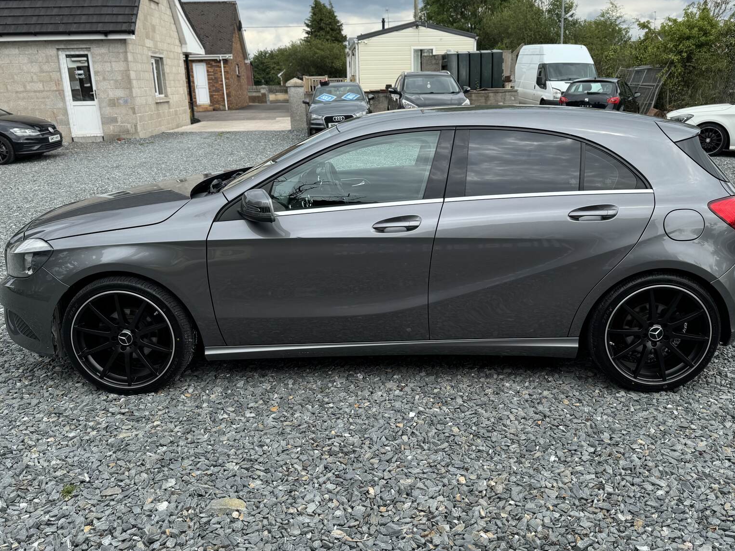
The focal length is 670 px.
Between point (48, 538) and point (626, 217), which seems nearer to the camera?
point (48, 538)

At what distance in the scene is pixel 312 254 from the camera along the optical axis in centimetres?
377

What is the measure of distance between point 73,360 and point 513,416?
2569mm

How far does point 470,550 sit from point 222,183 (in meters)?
2.70

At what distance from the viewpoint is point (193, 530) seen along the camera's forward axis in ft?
9.53

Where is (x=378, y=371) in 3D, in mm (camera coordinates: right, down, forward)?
(72, 611, 4278)

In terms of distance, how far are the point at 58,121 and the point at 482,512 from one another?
20178mm

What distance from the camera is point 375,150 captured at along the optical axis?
390 centimetres

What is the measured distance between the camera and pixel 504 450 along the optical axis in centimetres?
341

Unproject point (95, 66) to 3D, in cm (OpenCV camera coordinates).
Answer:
(-782, -601, 1957)

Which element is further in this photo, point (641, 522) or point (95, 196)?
point (95, 196)

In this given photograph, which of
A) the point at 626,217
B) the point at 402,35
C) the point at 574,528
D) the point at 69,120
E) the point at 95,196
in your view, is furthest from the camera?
the point at 402,35

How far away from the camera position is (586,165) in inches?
150

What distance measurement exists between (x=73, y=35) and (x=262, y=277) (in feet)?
60.1

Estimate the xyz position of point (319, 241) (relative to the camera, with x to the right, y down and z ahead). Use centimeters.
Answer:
(-26, -19, 376)

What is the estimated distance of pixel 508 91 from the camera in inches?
993

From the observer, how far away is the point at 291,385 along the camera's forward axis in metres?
4.14

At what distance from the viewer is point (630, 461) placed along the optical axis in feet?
10.7

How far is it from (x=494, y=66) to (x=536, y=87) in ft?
22.4

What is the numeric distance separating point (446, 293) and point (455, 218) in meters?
0.43

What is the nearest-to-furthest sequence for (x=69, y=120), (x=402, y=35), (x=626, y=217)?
1. (x=626, y=217)
2. (x=69, y=120)
3. (x=402, y=35)

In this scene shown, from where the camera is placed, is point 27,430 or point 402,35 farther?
point 402,35

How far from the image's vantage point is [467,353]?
13.0ft
